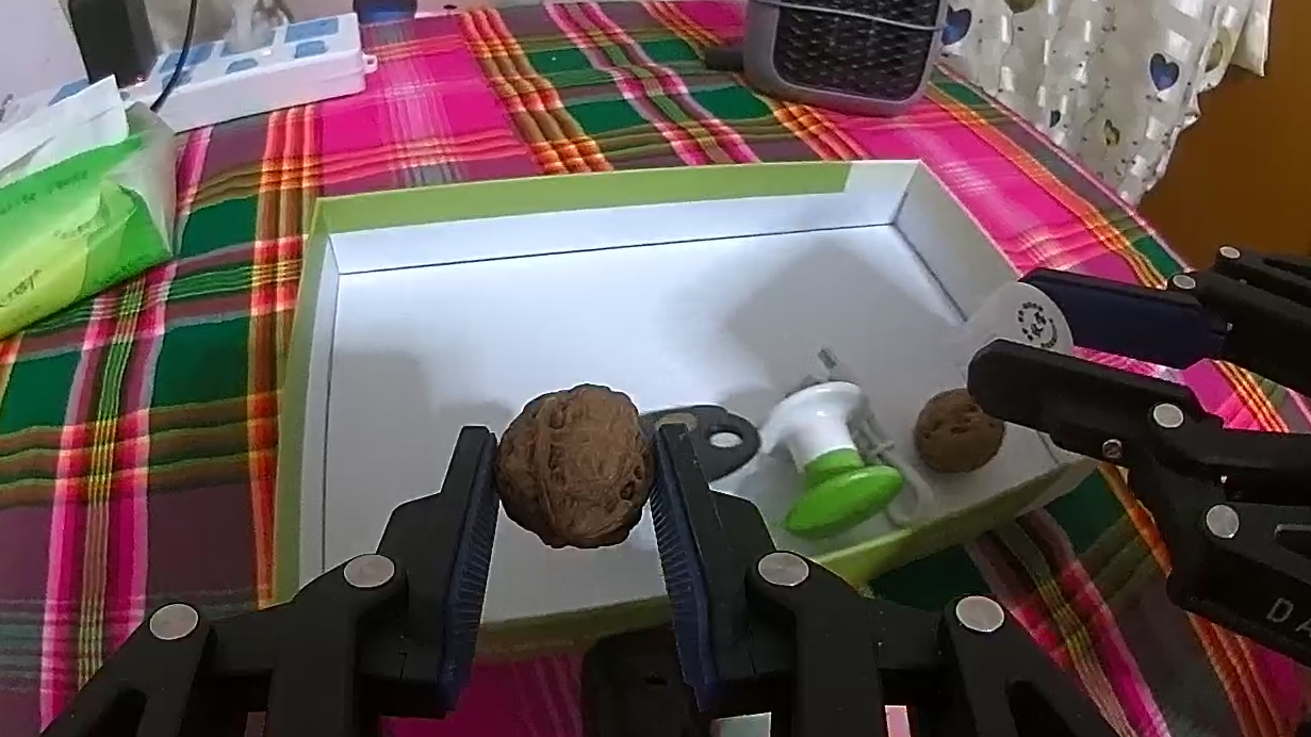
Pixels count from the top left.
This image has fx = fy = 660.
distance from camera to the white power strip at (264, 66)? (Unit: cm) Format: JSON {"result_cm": 32.4}
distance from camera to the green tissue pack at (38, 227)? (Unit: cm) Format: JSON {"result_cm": 20.1}
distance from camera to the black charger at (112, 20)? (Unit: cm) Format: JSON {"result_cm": 28.4}
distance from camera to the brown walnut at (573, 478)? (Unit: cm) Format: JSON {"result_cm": 10.3}
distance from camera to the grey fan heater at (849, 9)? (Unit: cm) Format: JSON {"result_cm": 31.3}
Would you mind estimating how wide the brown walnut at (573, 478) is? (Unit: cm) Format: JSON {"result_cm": 2.7}
